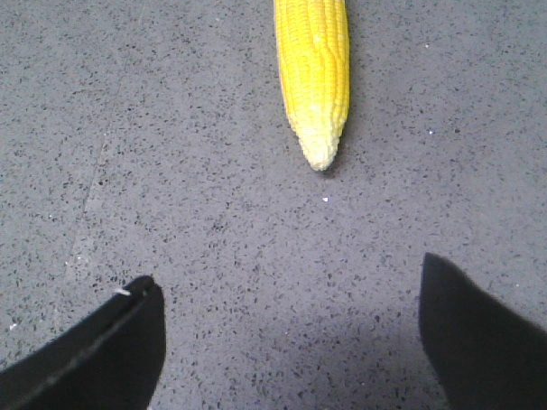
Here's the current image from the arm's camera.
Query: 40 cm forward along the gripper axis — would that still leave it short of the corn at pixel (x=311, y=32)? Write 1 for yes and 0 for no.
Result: 0
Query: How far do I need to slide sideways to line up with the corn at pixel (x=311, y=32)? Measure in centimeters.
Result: Right: 1.2 cm
